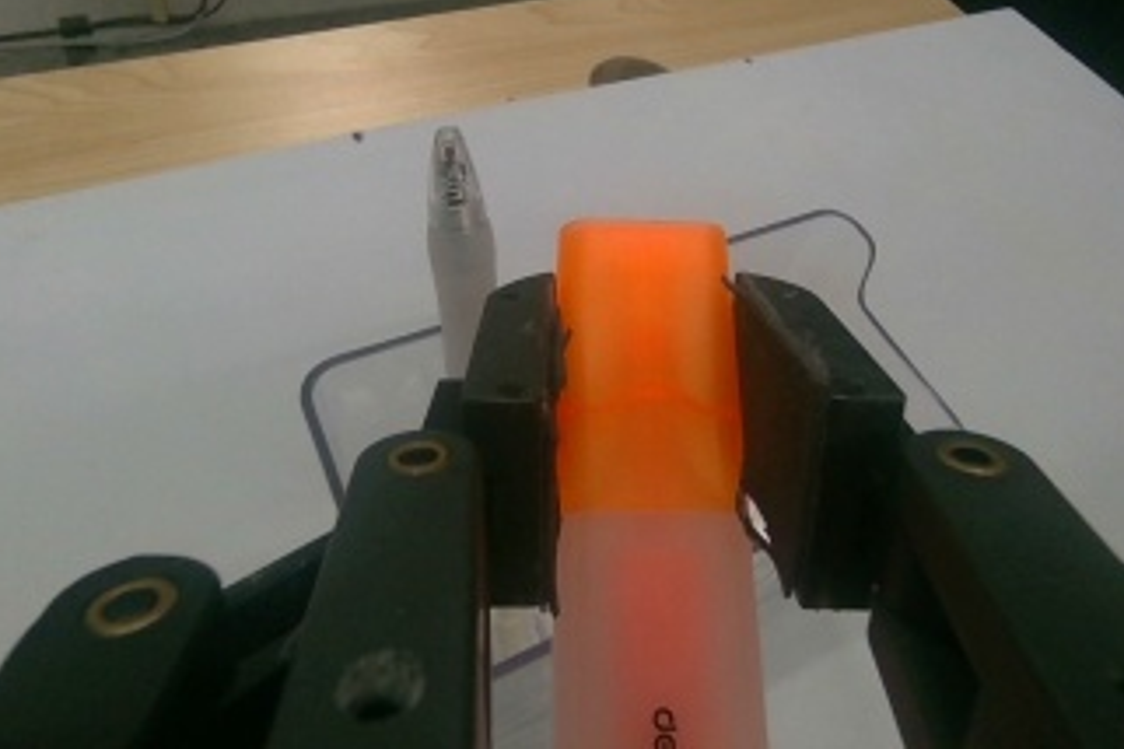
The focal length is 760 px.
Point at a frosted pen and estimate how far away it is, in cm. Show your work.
Position in the image: (460, 236)
Endpoints: (432, 253), (492, 247)
Size in the image = √((492 − 432)² + (253 − 247)²) = 60 px
Real size ≈ 1.0 cm
Depth = focal length × real size ÷ size in the image = 760 × 1.0 ÷ 60 = 12.7 cm
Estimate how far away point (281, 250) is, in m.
0.28
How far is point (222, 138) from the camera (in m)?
0.33
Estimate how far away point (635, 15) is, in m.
0.43
